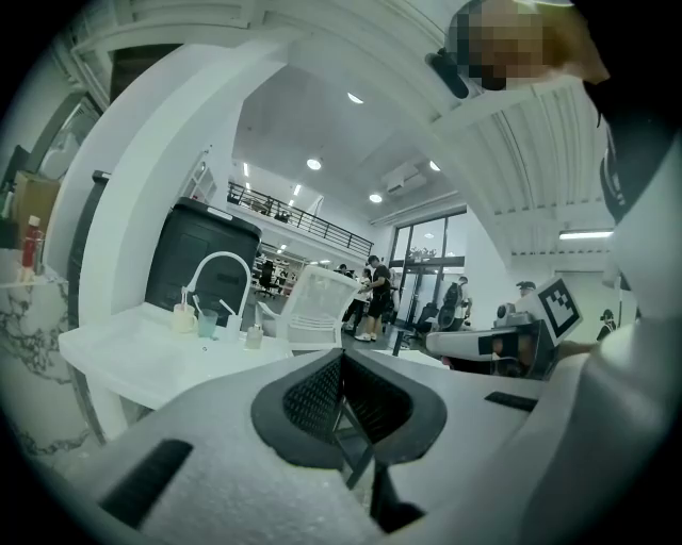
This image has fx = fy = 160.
From the camera's viewpoint, the farther of pixel column 377, row 312 and pixel column 279, row 152 is pixel column 279, row 152.
Between pixel column 419, row 199 and pixel column 297, row 348, the nearer to the camera turns out to be pixel column 297, row 348.
The straight-line distance between pixel column 419, row 199 and pixel column 215, row 233 is 22 ft.
Going straight from pixel column 279, row 152 to pixel column 426, row 179 covers 17 ft.
The photo places pixel column 426, row 179 at a depth of 16 ft.
For pixel column 215, row 233 versus pixel column 338, row 150, the deeper object is pixel column 338, row 150.
